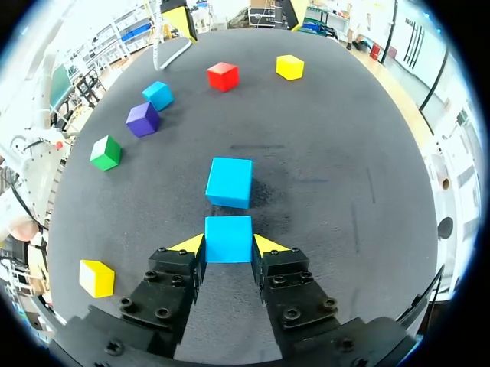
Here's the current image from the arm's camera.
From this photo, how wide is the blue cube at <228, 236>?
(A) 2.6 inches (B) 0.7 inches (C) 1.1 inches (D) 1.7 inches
(C) 1.1 inches
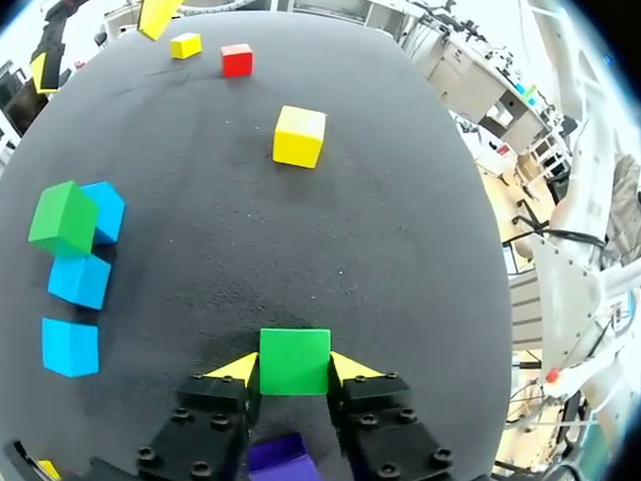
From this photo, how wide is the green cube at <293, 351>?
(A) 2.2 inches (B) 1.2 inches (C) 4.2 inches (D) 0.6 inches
(B) 1.2 inches
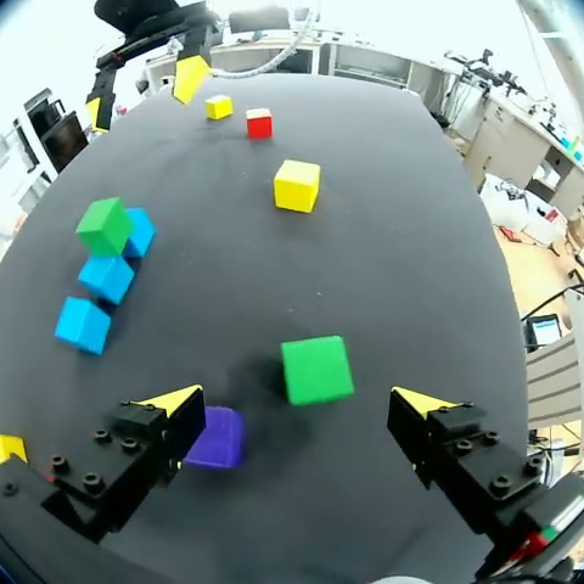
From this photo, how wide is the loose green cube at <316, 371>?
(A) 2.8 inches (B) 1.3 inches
(B) 1.3 inches
